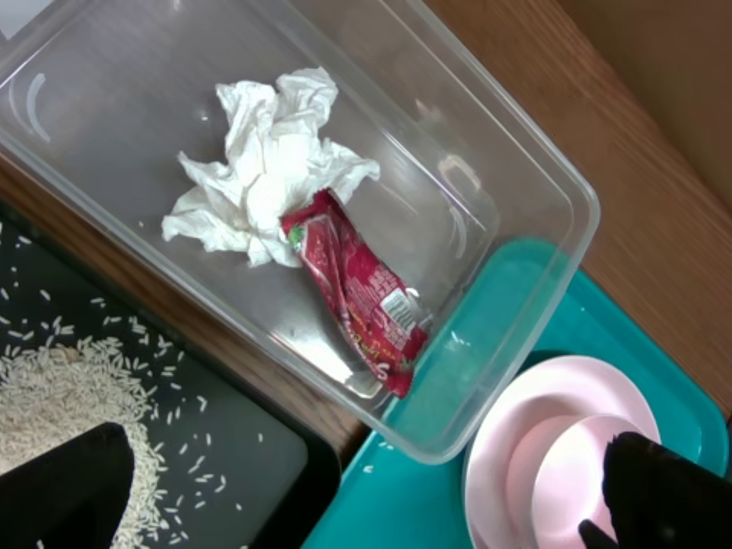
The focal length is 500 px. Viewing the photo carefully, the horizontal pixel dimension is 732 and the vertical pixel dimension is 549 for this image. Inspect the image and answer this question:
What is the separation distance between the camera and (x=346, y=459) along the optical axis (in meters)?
0.334

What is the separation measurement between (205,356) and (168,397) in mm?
31

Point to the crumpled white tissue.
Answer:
(255, 168)

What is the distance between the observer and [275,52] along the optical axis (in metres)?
0.333

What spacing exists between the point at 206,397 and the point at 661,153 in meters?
0.448

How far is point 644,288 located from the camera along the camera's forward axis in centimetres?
44.0

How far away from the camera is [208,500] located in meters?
0.301

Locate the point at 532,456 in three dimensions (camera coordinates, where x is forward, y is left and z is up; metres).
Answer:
(0.343, -0.117, -0.127)

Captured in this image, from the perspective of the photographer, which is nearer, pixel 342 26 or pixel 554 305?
pixel 554 305

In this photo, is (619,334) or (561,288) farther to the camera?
(619,334)

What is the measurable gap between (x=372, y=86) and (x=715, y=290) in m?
0.386

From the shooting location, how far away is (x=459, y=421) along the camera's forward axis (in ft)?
0.850

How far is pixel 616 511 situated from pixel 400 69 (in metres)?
0.286

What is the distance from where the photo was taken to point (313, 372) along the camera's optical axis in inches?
12.08

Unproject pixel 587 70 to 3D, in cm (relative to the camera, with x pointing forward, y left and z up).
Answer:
(43.5, -19.7, 18.0)

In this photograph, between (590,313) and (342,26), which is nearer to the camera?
(342,26)

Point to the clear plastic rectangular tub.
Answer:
[529, 174]

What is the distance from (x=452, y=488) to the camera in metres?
0.357

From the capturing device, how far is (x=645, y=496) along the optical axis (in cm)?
8.2
